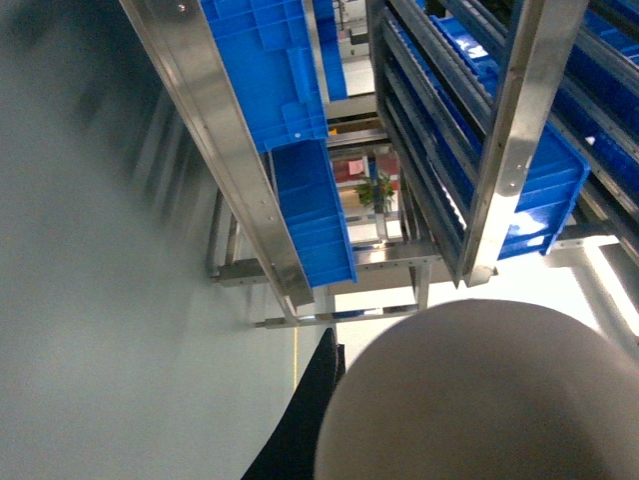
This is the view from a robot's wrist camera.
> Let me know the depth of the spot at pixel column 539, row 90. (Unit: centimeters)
68
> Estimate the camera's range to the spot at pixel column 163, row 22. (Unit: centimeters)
57
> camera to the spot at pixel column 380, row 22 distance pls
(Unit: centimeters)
146
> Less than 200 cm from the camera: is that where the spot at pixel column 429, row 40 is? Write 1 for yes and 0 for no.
1
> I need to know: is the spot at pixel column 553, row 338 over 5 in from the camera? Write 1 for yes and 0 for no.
0
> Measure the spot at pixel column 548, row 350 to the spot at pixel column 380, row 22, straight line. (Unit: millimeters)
1635
